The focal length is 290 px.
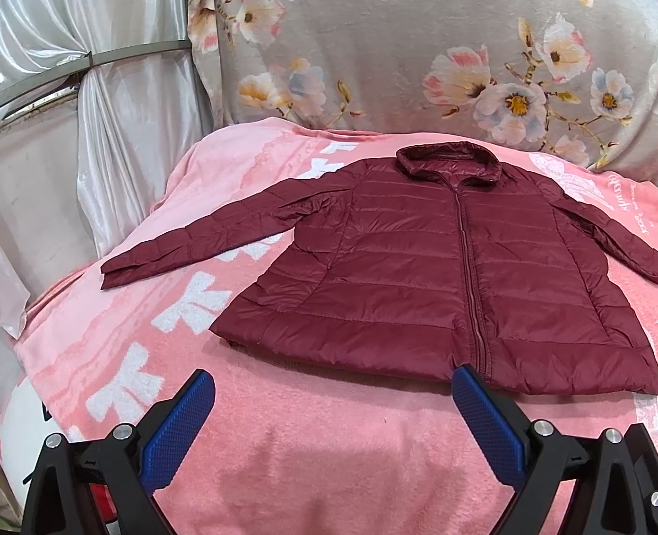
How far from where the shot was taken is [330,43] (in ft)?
1.925

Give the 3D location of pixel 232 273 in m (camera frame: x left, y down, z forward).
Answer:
(0.137, 0.007, 0.398)

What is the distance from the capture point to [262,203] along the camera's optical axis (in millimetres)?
530

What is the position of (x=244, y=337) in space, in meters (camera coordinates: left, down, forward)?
(0.081, 0.067, 0.264)

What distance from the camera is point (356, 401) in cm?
23.0

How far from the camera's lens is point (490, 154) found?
520mm

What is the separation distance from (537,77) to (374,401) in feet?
2.660

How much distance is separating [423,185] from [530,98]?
446mm

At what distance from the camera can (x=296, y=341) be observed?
0.250m

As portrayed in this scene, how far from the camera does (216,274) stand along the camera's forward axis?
400mm

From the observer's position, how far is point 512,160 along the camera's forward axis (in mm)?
609

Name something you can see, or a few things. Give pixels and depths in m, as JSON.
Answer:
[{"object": "dark red quilted jacket", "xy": [426, 269], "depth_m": 0.324}, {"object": "grey floral cloth", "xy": [426, 57], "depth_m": 0.541}, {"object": "pink blanket", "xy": [313, 449], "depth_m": 0.200}]

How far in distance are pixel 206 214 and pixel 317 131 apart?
17.33 inches

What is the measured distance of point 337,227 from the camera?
0.437 meters

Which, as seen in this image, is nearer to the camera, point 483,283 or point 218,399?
point 218,399

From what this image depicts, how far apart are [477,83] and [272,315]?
0.723m

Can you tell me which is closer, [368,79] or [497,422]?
[497,422]

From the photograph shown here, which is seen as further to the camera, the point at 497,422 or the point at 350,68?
the point at 350,68
